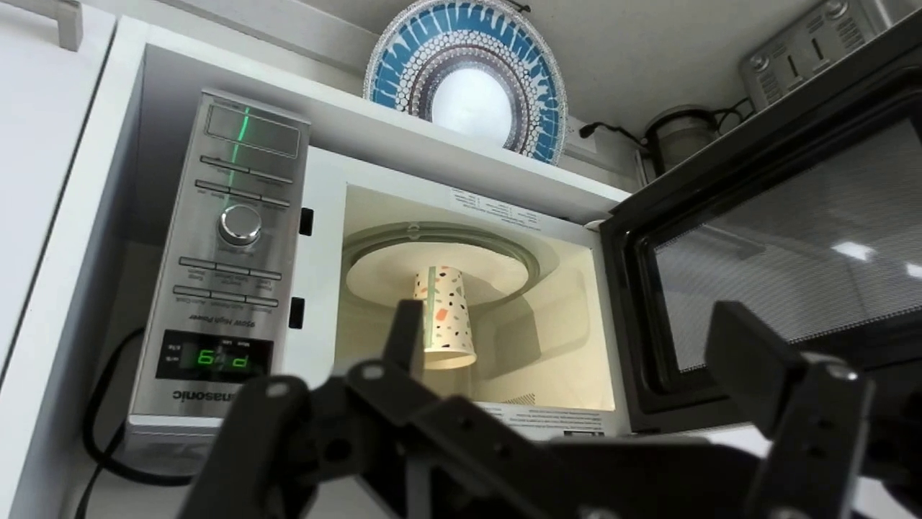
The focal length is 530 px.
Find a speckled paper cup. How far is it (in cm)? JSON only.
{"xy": [454, 311], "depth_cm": 63.4}
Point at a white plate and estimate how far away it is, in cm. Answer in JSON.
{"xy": [374, 269], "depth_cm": 65.0}
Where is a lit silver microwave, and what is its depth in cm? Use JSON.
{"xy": [238, 267], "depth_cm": 38.2}
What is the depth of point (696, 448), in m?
0.095
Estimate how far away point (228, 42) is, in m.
0.882
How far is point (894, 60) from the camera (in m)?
0.394
